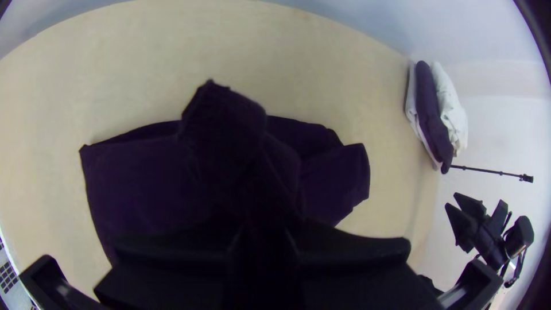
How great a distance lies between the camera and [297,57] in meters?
0.253

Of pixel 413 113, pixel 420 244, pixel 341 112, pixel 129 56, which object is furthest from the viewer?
pixel 420 244

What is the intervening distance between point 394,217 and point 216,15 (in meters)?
0.535

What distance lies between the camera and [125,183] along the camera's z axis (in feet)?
0.587

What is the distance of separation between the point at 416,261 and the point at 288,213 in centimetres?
85.7

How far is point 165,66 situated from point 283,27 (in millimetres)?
174

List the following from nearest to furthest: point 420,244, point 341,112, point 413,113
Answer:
point 341,112
point 413,113
point 420,244

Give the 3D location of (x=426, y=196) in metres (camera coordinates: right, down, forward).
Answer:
(0.531, 0.122, 0.467)

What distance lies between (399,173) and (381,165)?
0.086m

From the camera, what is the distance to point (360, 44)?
30.2 centimetres

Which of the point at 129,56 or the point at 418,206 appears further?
the point at 418,206

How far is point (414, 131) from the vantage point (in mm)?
389

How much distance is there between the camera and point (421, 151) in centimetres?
42.0

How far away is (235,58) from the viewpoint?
22.2cm

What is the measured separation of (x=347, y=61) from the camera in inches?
11.41

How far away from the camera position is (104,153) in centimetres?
16.8

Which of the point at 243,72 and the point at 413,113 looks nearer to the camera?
the point at 243,72

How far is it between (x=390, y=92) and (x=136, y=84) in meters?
0.451

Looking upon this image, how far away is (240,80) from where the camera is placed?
0.745 ft

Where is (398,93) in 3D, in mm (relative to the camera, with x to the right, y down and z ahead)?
(311, -149, 356)

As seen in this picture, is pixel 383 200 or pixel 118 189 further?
pixel 383 200

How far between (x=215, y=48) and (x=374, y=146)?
0.313 meters

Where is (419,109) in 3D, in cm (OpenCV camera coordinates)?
(33.5, -10.3, 31.0)
